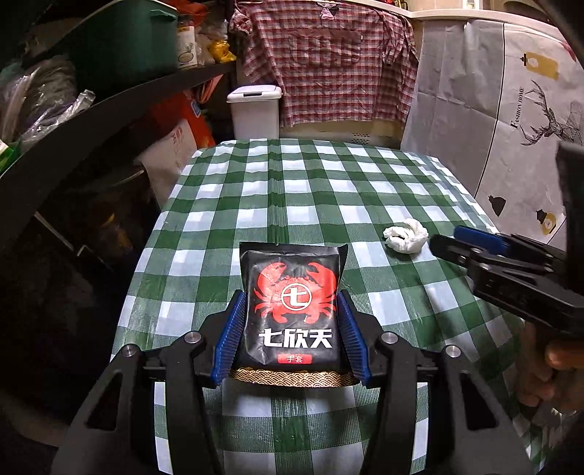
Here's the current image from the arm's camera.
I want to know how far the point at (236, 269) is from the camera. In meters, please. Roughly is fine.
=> 0.19 meters.
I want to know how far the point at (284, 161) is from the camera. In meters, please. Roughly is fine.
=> 0.33 meters.
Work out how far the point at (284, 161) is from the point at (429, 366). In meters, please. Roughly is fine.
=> 0.32 meters.
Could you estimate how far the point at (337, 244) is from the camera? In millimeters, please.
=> 214 millimeters.
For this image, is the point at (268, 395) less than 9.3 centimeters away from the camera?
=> No.
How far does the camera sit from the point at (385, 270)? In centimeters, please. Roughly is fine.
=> 19 centimeters.
